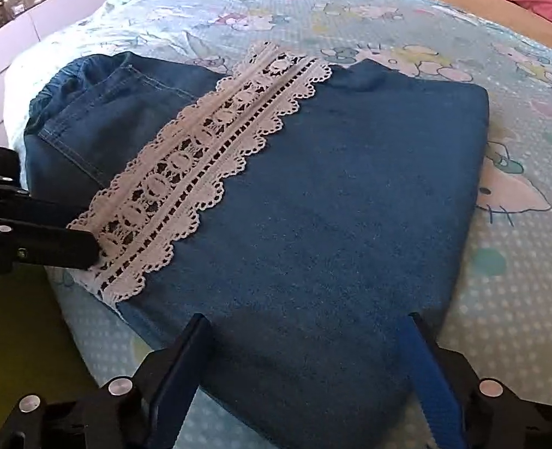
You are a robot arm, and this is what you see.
Out of the spot at pixel [170, 52] and the spot at pixel [210, 334], closest to the camera is the spot at pixel [210, 334].
The spot at pixel [534, 7] is at a depth of 0.481 m.
The image puts the spot at pixel [39, 318] at a depth of 0.161 m.
